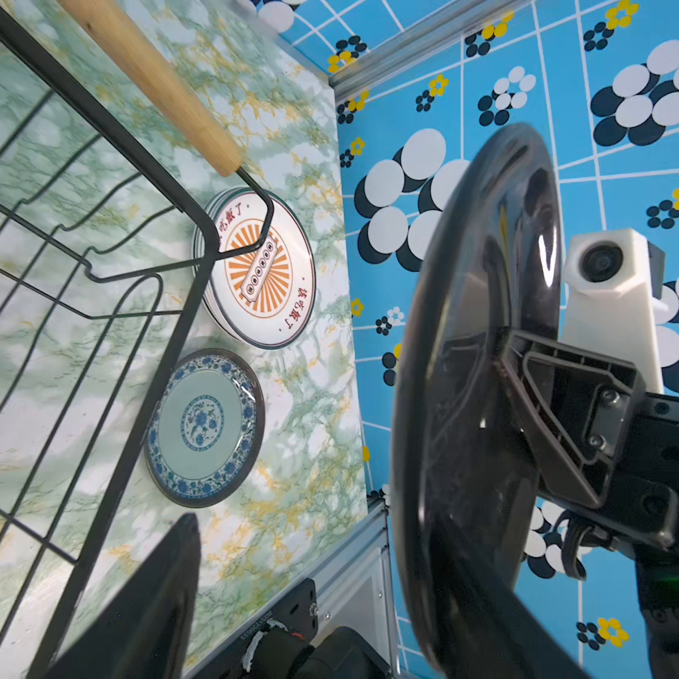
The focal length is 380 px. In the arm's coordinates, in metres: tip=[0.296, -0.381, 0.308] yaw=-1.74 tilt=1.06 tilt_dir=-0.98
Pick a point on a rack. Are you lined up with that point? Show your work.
Rack: pixel (71, 253)
Going straight down, the gripper lands at: (308, 535)
Error right in the picture ≈ 0.041 m, after correcting for the viewing angle (in raw pixels, the point is left of the landing spot)
Error up in the picture ≈ 0.140 m
Picture right, in the arm's axes = (cos(yaw), sin(yaw)) = (cos(-1.74), sin(-1.74)) = (-0.168, -0.986)
Picture up, in the arm's axes = (-sin(yaw), cos(yaw)) = (0.986, -0.168)
Move = error right × picture right + error up × picture up = 0.041 × (-0.168, -0.986) + 0.140 × (0.986, -0.168) = (0.131, -0.064) m
Goal = tip + move = (0.296, -0.381) + (0.131, -0.064) = (0.427, -0.445) m
Distance to move = √(0.131² + (-0.064)²) = 0.146 m
Lined up (within 0.02 m)? 0.146 ≥ 0.02, so no
